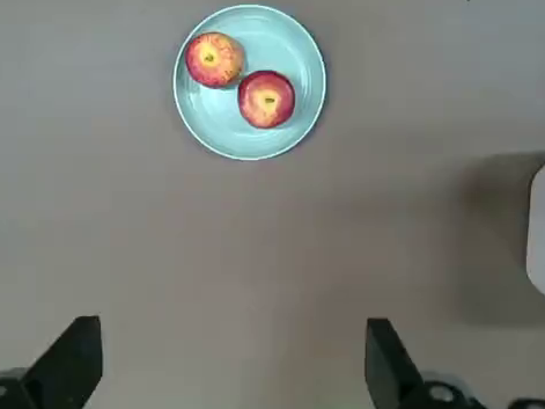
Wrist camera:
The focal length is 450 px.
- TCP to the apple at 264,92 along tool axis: 40.8 cm
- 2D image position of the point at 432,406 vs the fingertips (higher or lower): lower
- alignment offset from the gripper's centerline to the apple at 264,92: right 0.7 cm and up 10.6 cm
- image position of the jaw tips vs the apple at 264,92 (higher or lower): lower
